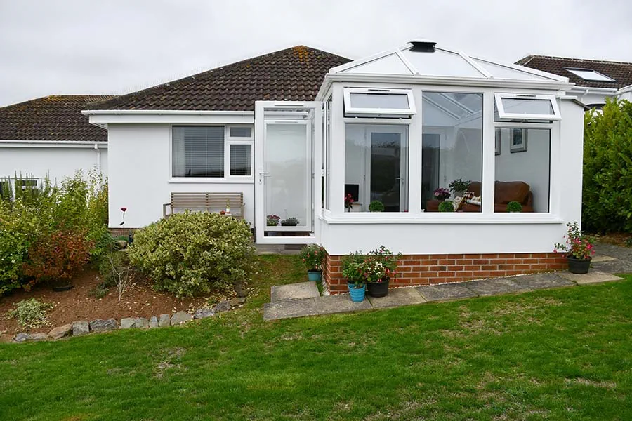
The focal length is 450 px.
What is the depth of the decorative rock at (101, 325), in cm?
592.6
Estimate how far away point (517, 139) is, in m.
6.727
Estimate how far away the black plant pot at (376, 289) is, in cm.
601.2
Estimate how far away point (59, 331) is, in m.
5.805
